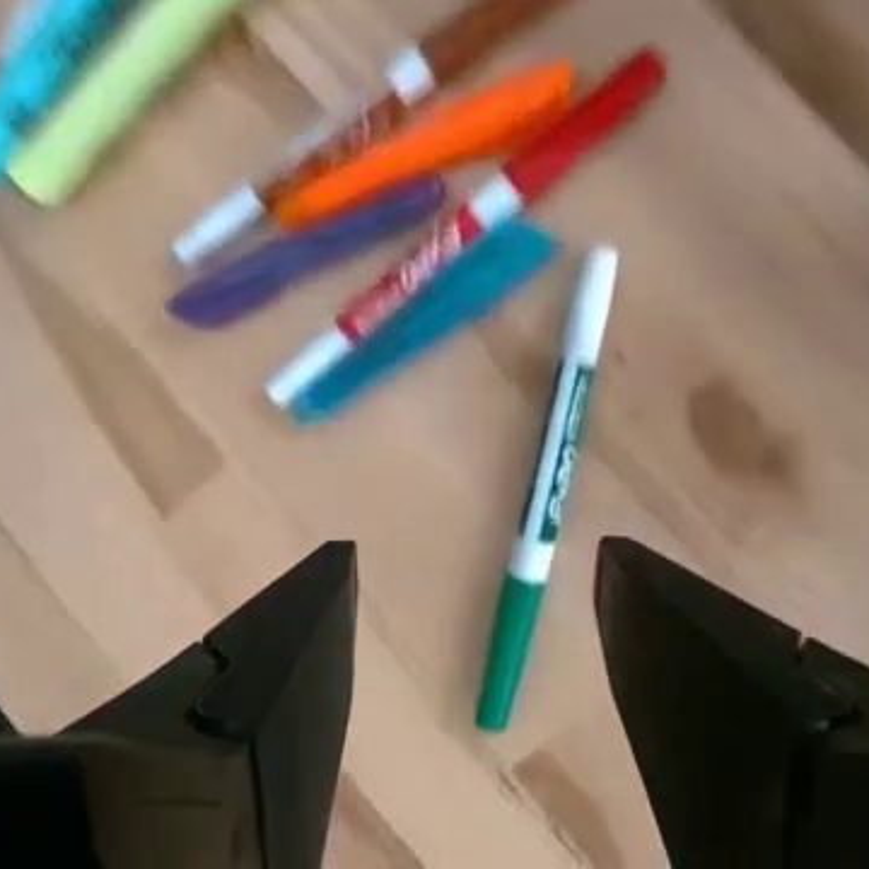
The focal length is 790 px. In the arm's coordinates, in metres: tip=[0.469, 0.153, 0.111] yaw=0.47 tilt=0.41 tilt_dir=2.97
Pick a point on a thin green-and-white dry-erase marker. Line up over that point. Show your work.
Thin green-and-white dry-erase marker: pixel (532, 553)
Spot straight below the gripper: (573, 463)
Error right in the image ≈ -0.010 m
Error up in the image ≈ -0.024 m
Image right, in the arm's axes = (cos(yaw), sin(yaw)) = (cos(0.47), sin(0.47)) = (0.892, 0.453)
Image up, in the arm's axes = (-sin(yaw), cos(yaw)) = (-0.453, 0.892)
Move = error right × image right + error up × image up = -0.010 × (0.892, 0.453) + (-0.024) × (-0.453, 0.892) = (0.002, -0.026) m
New position = tip + move = (0.469, 0.153) + (0.002, -0.026) = (0.471, 0.127) m
Distance to move = √(0.002² + (-0.026)²) = 0.026 m
Lined up before moving (within 0.02 m)? 0.026 ≥ 0.02, so no
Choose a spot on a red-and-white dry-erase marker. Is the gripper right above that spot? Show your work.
Red-and-white dry-erase marker: pixel (537, 167)
Spot straight below the gripper: (573, 463)
Error right in the image ≈ -0.012 m
Error up in the image ≈ 0.078 m
Image right, in the arm's axes = (cos(yaw), sin(yaw)) = (cos(0.47), sin(0.47)) = (0.892, 0.453)
Image up, in the arm's axes = (-sin(yaw), cos(yaw)) = (-0.453, 0.892)
Move = error right × image right + error up × image up = -0.012 × (0.892, 0.453) + 0.078 × (-0.453, 0.892) = (-0.046, 0.064) m
New position = tip + move = (0.469, 0.153) + (-0.046, 0.064) = (0.423, 0.217) m
Distance to move = √((-0.046)² + 0.064²) = 0.079 m
Lined up (within 0.02 m)? 0.079 ≥ 0.02, so no
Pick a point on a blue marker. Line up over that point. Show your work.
Blue marker: pixel (54, 61)
Spot straight below the gripper: (573, 463)
Error right in the image ≈ -0.149 m
Error up in the image ≈ 0.113 m
Image right, in the arm's axes = (cos(yaw), sin(yaw)) = (cos(0.47), sin(0.47)) = (0.892, 0.453)
Image up, in the arm's axes = (-sin(yaw), cos(yaw)) = (-0.453, 0.892)
Move = error right × image right + error up × image up = -0.149 × (0.892, 0.453) + 0.113 × (-0.453, 0.892) = (-0.184, 0.033) m
New position = tip + move = (0.469, 0.153) + (-0.184, 0.033) = (0.285, 0.186) m
Distance to move = √((-0.184)² + 0.033²) = 0.187 m
Lined up before moving (within 0.02 m)? 0.187 ≥ 0.02, so no
